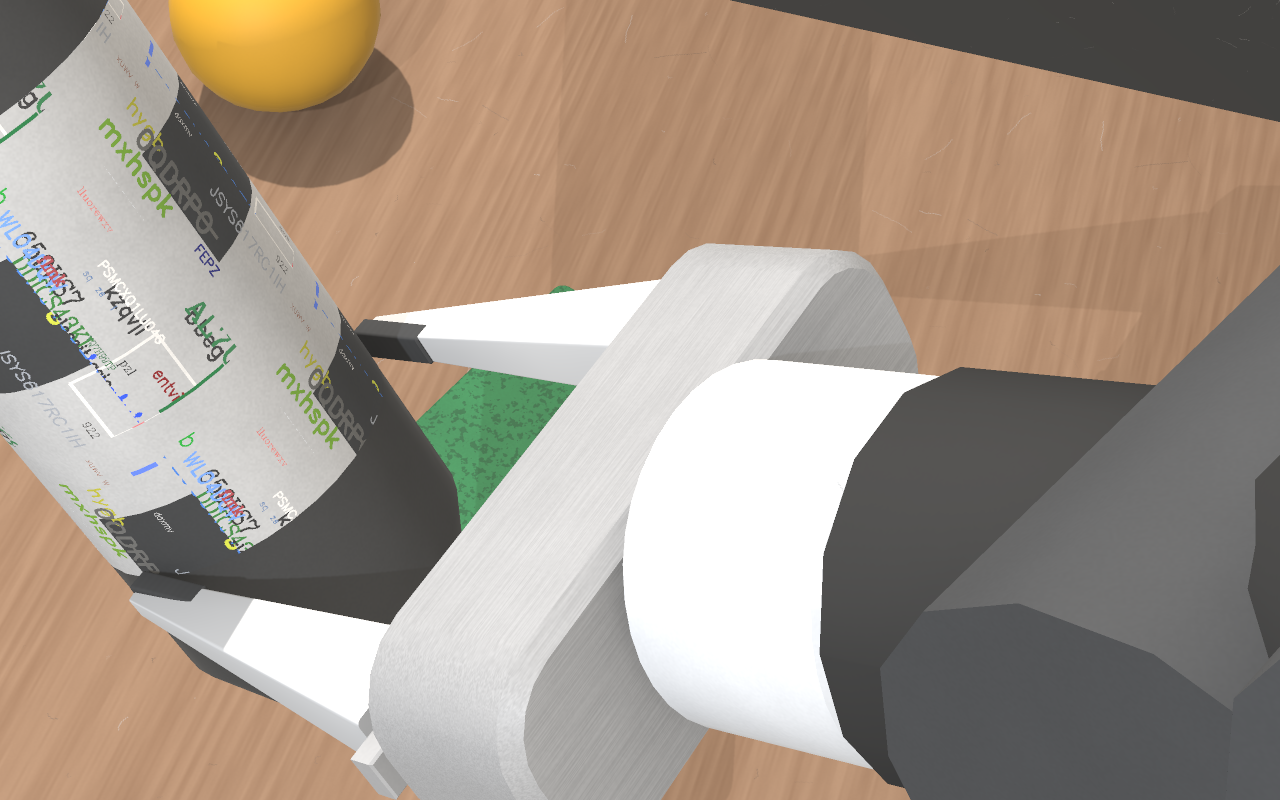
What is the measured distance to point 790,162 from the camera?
84.5 centimetres

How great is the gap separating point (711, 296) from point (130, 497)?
13.5 centimetres

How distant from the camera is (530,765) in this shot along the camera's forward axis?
36.7 centimetres

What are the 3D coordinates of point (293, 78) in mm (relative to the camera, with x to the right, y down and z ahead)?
(-129, -120, 815)

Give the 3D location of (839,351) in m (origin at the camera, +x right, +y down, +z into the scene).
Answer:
(0.038, -0.009, 0.418)

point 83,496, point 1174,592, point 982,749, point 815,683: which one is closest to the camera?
point 1174,592

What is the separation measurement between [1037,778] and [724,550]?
2.93 inches

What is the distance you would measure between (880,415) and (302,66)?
50.1 cm

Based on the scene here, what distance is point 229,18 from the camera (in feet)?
2.63

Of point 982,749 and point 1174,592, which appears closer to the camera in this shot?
point 1174,592

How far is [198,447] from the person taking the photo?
45.7cm

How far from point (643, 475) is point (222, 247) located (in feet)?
0.41

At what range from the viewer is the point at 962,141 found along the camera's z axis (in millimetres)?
854

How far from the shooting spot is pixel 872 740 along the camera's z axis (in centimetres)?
34.7

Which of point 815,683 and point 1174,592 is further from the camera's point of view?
point 815,683

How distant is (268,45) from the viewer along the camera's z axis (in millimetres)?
804

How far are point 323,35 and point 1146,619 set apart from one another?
58.9 cm

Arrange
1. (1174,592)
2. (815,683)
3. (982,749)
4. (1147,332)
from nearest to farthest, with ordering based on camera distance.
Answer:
(1174,592), (982,749), (815,683), (1147,332)

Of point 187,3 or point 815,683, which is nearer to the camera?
point 815,683

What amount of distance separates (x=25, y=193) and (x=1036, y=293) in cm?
46.7

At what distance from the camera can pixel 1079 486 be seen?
307 mm

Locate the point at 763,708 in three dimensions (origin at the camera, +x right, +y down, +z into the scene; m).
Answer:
(0.021, 0.052, 0.365)

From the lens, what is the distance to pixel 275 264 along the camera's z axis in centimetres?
46.6
